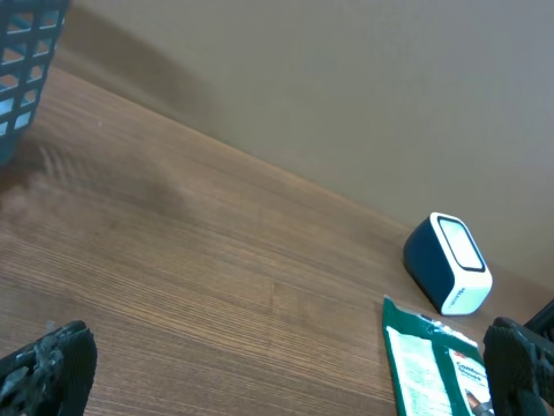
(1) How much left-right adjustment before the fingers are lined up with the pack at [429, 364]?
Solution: Right: 0.139 meters.
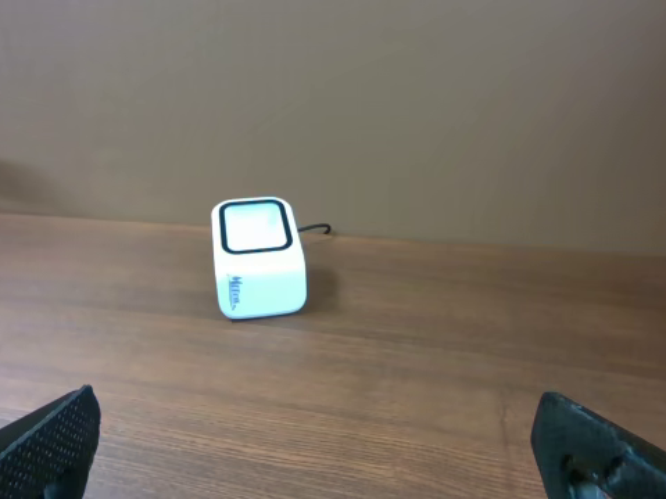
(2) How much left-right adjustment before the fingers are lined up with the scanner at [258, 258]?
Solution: Left: 0.059 meters.
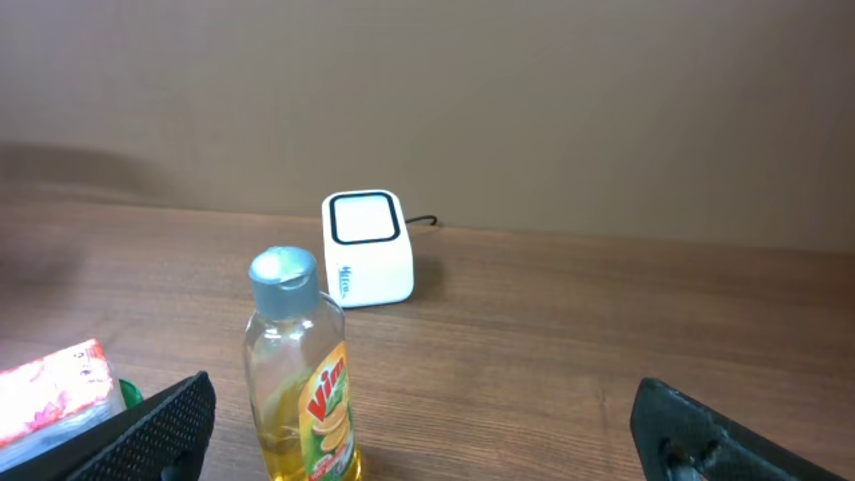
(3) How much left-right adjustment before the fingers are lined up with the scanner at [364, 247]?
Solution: Left: 0.063 meters.
